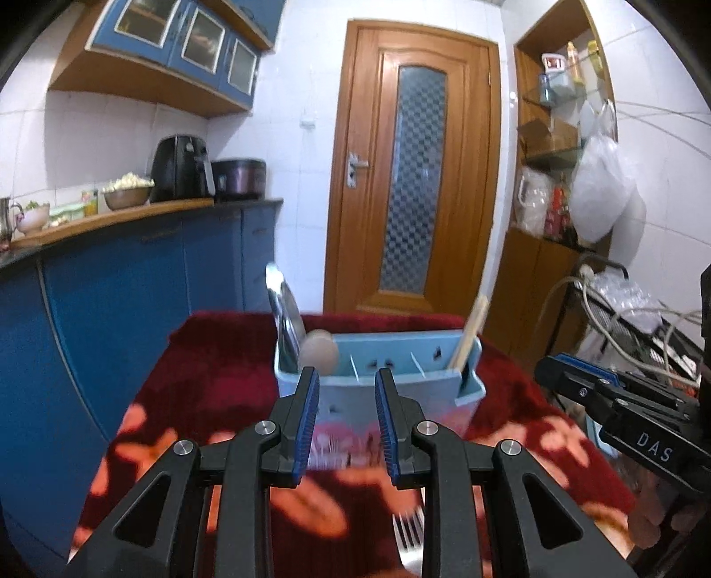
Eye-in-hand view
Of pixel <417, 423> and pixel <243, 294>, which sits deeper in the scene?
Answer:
pixel <243, 294>
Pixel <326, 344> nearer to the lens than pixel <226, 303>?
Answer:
yes
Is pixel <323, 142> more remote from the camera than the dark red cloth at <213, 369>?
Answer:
yes
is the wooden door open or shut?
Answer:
The wooden door is shut.
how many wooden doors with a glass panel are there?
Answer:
just one
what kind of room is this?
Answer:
It looks like a kitchen with tiled walls.
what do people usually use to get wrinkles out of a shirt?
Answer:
an iron
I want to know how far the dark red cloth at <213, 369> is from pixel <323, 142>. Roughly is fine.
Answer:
1295 mm
